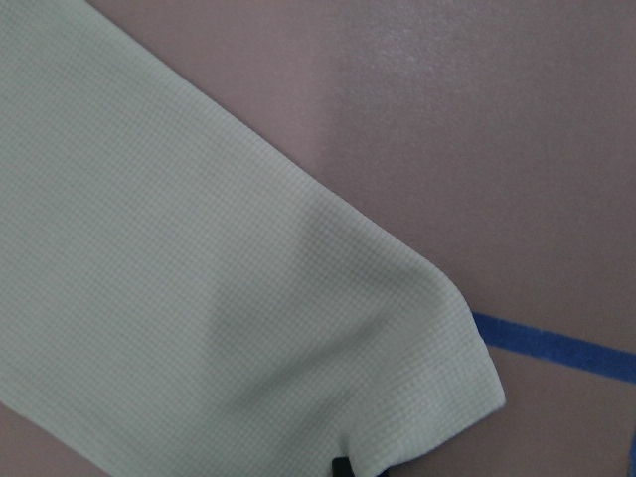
[request] How far away from the viewer does the spot at pixel column 181, row 238 sit?
[reply] 16.8 centimeters
[request] I'd like the distance from the camera to the spot at pixel column 546, row 252.
[reply] 16.2 centimeters
[request] Is the separation between the spot at pixel column 67, row 89 and the camera under 40 centimeters? Yes or no?
[reply] yes
[request] The spot at pixel column 387, row 16 is how far from the camera?
[reply] 16.8 centimeters
[request] From this vantage point, how far off is the spot at pixel column 154, row 173?
[reply] 17.0 centimeters
[request] Taking 9.5 centimeters as the threshold, is the spot at pixel column 558, row 150 beyond it from the camera? Yes or no?
[reply] yes
[request] I want to know how far the spot at pixel column 468, row 153 is from the camera.
[reply] 16.5 centimeters
[request] Between the spot at pixel column 387, row 16 and the spot at pixel column 558, row 150, how far is it?
[reply] 7.9 centimeters
